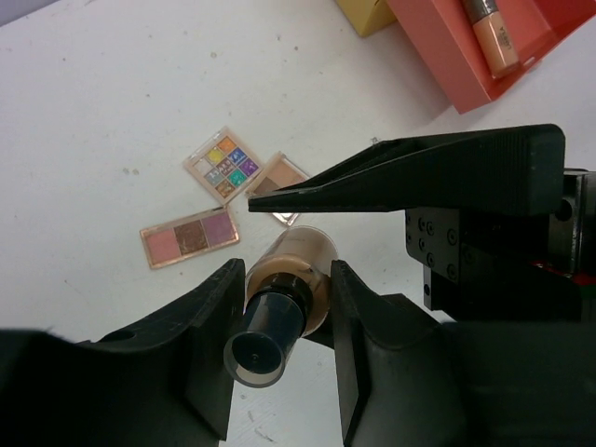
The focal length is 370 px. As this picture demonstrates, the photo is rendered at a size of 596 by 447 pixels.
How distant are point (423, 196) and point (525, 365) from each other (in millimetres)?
93

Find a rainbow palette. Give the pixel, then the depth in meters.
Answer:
(223, 165), 0.433 meters

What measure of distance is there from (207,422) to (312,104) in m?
0.433

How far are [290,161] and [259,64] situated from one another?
0.449ft

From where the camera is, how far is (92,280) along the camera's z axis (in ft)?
1.313

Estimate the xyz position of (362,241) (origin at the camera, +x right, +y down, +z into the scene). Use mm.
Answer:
(76, 17, 448)

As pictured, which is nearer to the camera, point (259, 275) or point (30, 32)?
point (259, 275)

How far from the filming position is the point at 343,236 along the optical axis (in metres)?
0.446

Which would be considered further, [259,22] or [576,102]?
[576,102]

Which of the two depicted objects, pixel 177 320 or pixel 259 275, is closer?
pixel 177 320

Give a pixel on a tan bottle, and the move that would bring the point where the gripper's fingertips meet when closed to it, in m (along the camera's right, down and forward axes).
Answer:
[300,259], offset (0.006, -0.004, -0.007)

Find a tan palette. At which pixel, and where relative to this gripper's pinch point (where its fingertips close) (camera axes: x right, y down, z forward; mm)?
(277, 172), offset (-22, -84, 294)

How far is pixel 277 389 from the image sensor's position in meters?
0.407

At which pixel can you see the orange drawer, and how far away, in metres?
[438, 56], 0.411 metres

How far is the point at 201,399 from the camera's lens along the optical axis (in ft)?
0.283

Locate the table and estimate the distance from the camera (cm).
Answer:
(112, 112), 43.3 cm

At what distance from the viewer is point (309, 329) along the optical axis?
0.477 ft

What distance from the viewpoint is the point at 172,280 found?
41.2 cm

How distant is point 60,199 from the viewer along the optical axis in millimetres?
409

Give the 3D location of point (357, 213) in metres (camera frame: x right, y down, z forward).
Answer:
(0.070, -0.018, 0.453)

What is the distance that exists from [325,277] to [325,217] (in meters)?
0.304

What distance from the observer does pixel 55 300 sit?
392 mm

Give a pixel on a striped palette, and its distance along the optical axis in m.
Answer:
(190, 237), 0.417 m
